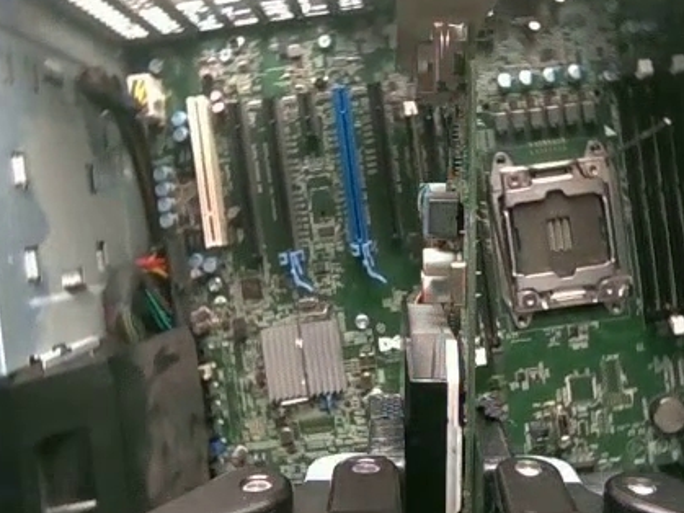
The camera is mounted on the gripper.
**Question:** Could you tell me how far apart the surface at (147, 61) and the surface at (141, 167) really are?
**Answer:** 63 mm

**Question:** the camera and the surface at (513, 205) less than 500 mm apart? Yes or no?
**Answer:** Yes

**Question:** What's the depth of the surface at (281, 321) in this frame?
**Answer:** 384 mm

**Question:** What's the camera depth reading for the surface at (498, 296)?
**Answer:** 371 mm

**Question:** Please give distance of the surface at (513, 205) from the surface at (404, 250).
**Answer:** 69 mm

**Question:** What depth would a depth sensor at the camera report for the surface at (404, 250)?
**Answer:** 374 mm

**Question:** How far does the surface at (404, 232) lie from the point of view of this shot?
**Answer:** 373 mm

